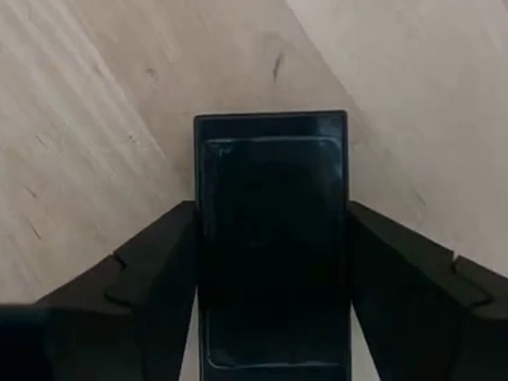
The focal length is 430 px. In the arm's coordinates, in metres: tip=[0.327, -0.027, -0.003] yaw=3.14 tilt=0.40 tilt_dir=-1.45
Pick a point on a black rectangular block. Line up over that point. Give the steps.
Black rectangular block: at (271, 236)
Where the gripper would land: (267, 216)
Offset right in the picture: about 0.000 m
Offset up in the picture: about -0.002 m
Picture right, in the arm's axes = (cos(yaw), sin(yaw)) = (cos(3.14), sin(3.14)) = (-1.000, 0.002)
Picture up, in the arm's axes = (-sin(yaw), cos(yaw)) = (-0.002, -1.000)
Move = offset right * picture right + offset up * picture up = 0.000 * (-1.000, 0.002) + (-0.002) * (-0.002, -1.000) = (0.000, 0.002) m
Target = tip + move = (0.327, -0.027) + (0.000, 0.002) = (0.327, -0.025) m
Distance to move = sqrt(0.000^2 + 0.002^2) = 0.002 m
Already lined up (within 0.02 m)? 0.002 < 0.02, so yes
